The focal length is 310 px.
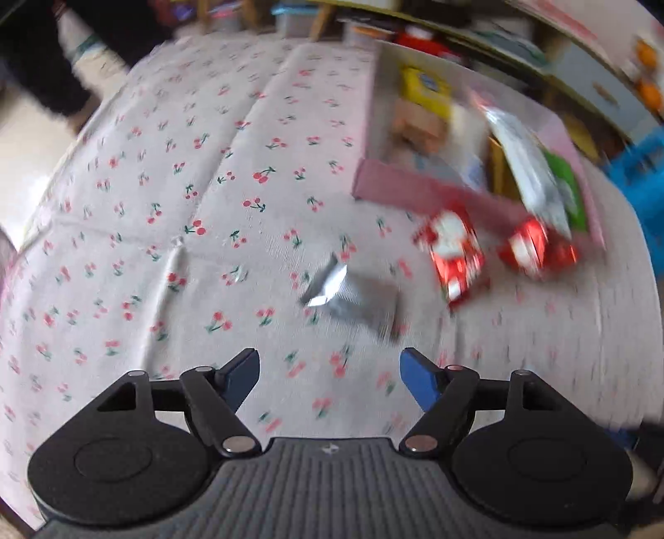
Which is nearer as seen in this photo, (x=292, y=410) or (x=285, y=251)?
(x=292, y=410)

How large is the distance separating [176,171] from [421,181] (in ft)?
0.58

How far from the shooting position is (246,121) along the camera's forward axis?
227 millimetres

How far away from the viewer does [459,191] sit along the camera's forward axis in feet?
0.61

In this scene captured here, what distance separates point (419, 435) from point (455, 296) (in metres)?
0.14

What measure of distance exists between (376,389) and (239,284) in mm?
102

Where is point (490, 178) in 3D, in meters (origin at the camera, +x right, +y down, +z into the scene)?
(0.134, -0.085, 0.221)

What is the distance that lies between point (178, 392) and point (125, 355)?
4.33 inches

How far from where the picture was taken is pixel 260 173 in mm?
210

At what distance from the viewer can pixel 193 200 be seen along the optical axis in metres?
0.20

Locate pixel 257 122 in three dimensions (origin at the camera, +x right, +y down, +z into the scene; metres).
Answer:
(-0.060, -0.133, 0.228)

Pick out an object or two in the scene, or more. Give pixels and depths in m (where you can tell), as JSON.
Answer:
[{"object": "blue stool", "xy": [639, 174]}, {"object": "pink box", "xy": [415, 191], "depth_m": 0.194}, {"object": "silver packet", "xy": [353, 299], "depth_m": 0.186}, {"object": "cloth", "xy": [166, 187], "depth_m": 0.199}]

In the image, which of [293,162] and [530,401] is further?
[293,162]

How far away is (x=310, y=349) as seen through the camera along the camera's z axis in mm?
173

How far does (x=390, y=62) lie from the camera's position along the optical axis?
261mm

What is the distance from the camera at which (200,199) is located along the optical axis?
198mm

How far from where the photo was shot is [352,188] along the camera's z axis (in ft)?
0.68

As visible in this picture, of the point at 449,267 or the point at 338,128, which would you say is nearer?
the point at 449,267
